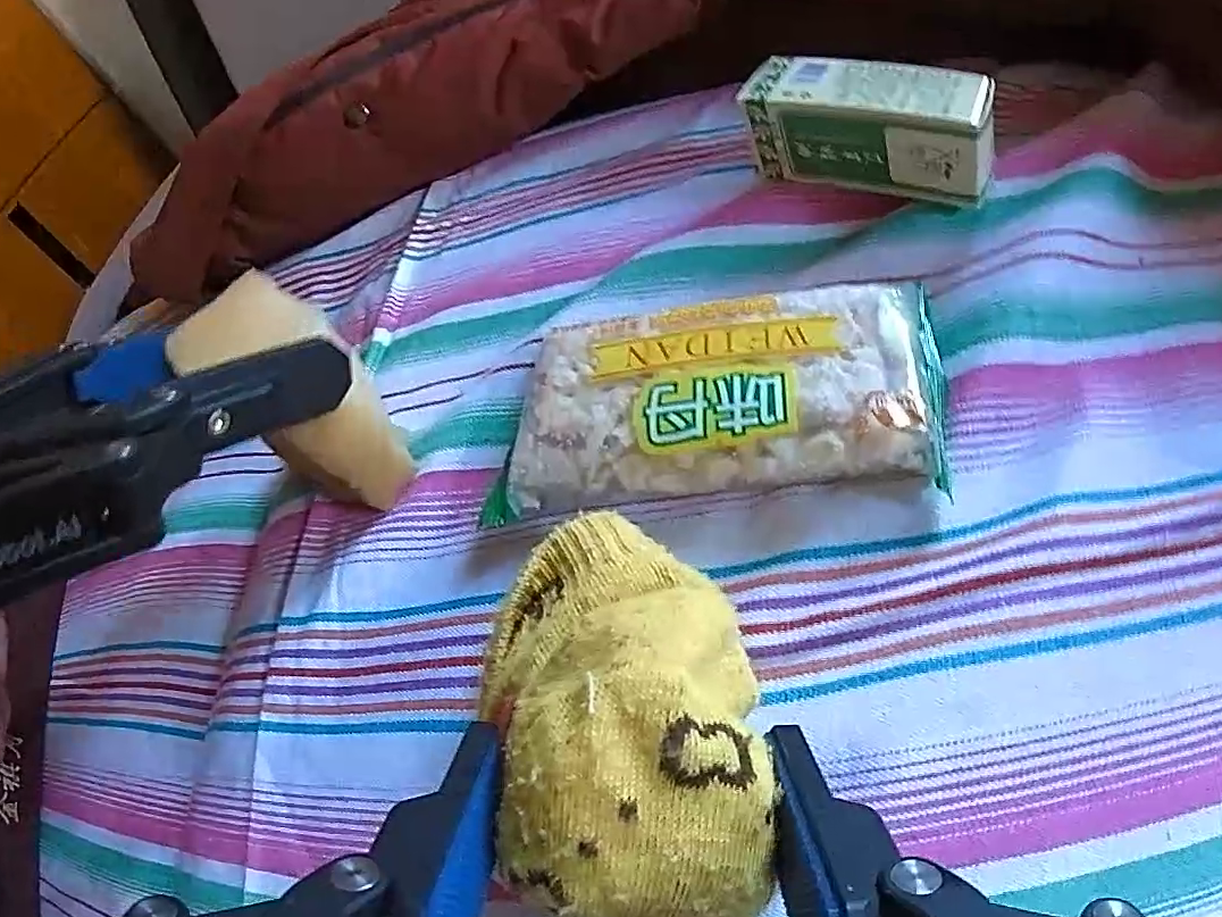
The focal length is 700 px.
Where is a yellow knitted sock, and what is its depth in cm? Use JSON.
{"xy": [619, 682], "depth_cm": 9.7}
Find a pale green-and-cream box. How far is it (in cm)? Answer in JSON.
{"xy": [852, 123], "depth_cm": 16.0}
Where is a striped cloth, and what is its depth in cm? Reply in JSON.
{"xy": [1205, 651], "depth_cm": 10.9}
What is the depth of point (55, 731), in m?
0.23
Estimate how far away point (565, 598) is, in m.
0.12
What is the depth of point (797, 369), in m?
0.15
